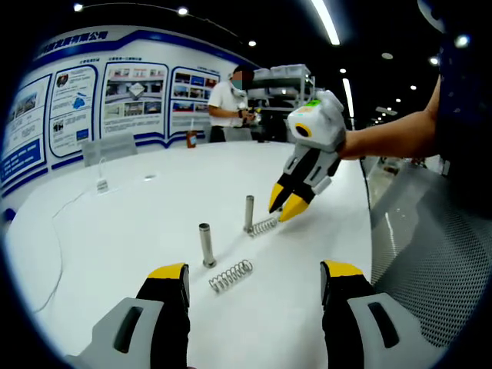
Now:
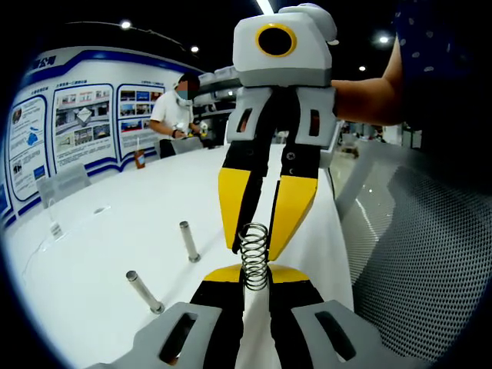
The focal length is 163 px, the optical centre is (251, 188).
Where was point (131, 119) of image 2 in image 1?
[184, 101]
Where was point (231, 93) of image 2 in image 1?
[283, 92]
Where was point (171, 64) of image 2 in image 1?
[227, 55]
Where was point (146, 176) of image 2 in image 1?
[198, 156]
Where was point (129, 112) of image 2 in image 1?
[182, 94]
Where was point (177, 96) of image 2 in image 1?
[232, 86]
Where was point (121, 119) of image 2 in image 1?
[174, 99]
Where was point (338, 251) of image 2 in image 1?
[365, 249]
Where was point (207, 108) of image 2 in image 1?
[261, 102]
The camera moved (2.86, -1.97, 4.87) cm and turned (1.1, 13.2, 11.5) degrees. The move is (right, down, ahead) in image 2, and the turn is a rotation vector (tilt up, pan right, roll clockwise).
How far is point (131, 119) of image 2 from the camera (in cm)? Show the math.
Match in image 1: (184, 101)
Lens distortion: too large to triangulate
Depth ≈ 174.6 cm
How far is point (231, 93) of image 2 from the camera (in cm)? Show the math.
Match in image 1: (283, 92)
Lens distortion: too large to triangulate
Depth ≈ 278.5 cm
